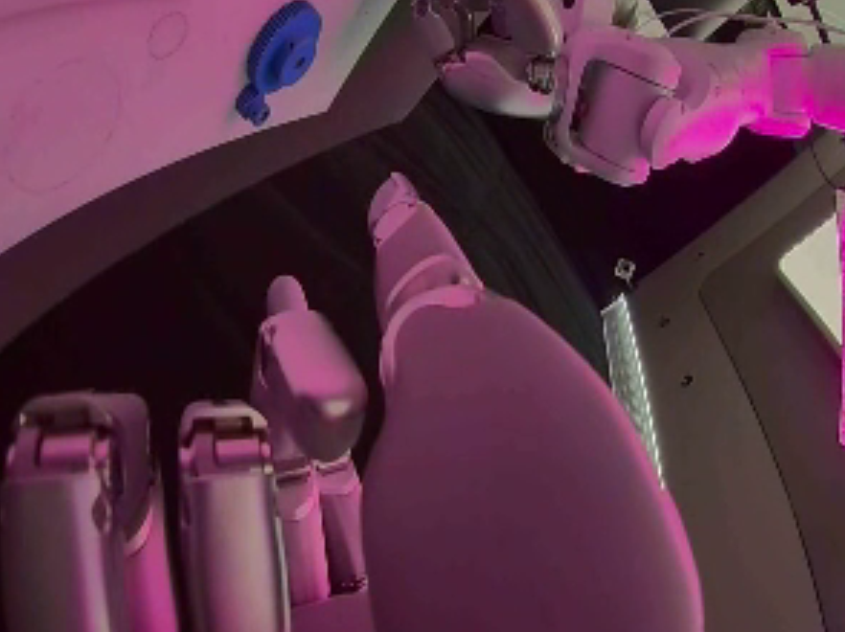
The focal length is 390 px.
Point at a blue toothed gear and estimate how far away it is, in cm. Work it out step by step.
Position in the image: (285, 47)
Opposite edges: (241, 114), (311, 9)
Span in pixels = √((311 - 241)² + (114 - 9)²) = 126 px
Real span ≈ 7.7 cm
Distance from the camera = focal length × real span / span in pixels = 390 × 7.7 / 126 = 23.8 cm
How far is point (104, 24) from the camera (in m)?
0.111
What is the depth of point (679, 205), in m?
2.135
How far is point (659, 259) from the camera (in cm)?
229.1
